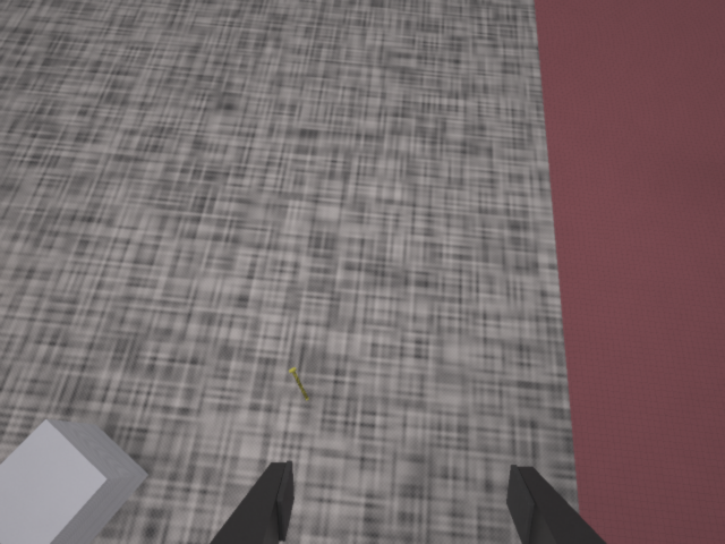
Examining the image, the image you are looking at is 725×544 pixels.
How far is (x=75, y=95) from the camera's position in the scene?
1.406 feet

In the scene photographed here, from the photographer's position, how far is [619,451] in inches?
44.57

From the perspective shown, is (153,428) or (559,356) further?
(559,356)

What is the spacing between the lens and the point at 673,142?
1.550m

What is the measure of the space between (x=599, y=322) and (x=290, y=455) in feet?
4.047

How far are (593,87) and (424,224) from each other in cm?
166.1

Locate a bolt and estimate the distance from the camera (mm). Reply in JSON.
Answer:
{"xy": [299, 383], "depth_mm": 320}

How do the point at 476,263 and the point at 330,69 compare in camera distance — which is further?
the point at 330,69

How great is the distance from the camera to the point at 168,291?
349 mm

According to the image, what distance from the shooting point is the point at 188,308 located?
0.344 m

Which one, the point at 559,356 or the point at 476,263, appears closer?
the point at 559,356

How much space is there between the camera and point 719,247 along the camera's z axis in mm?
1383

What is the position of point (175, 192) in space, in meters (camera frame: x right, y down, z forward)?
(-0.171, -0.073, 0.387)

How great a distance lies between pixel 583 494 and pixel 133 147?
125.1 centimetres

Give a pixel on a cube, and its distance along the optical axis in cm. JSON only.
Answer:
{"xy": [64, 484], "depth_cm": 24.4}

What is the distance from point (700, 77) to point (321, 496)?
215.9cm

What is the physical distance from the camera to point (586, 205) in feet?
4.703

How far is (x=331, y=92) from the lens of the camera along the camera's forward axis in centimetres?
43.9

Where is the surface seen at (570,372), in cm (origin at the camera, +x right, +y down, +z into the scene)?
(59.4, 28.6, 121.2)
